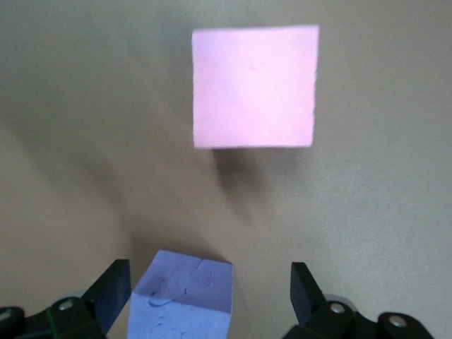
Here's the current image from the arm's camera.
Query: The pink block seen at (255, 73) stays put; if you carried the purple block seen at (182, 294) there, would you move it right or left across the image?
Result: Right
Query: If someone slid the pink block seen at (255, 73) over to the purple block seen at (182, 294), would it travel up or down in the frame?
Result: Down
